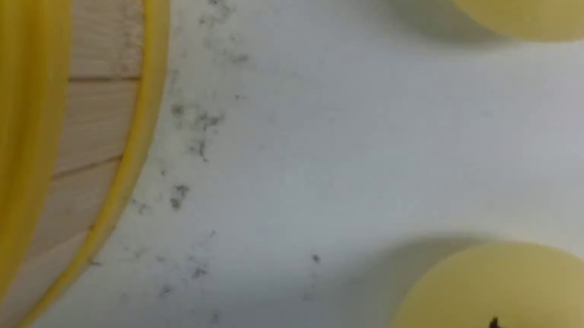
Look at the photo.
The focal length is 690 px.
**Question:** Which is closer to the camera if you compare pixel (39, 281) and pixel (264, 240)? Format: JSON
**Answer:** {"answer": "pixel (39, 281)"}

**Question:** Can you tell if pixel (476, 148) is more than 20 centimeters away from the camera? Format: JSON
**Answer:** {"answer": false}

**Question:** Tell me how far into the scene pixel (523, 123) sits, measured from the camera. Answer in cm. Format: JSON
**Answer:** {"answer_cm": 15.7}

**Question:** how far away is pixel (264, 240) from pixel (523, 123)
Answer in cm. Format: JSON
**Answer:** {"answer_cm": 6.6}

**Question:** Could you estimate how far pixel (274, 294) is from the camera, in cm? Format: JSON
**Answer:** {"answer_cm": 17.0}

**Question:** I'd like the distance from the camera to pixel (342, 33). Answer in cm. Format: JSON
**Answer:** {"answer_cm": 16.0}

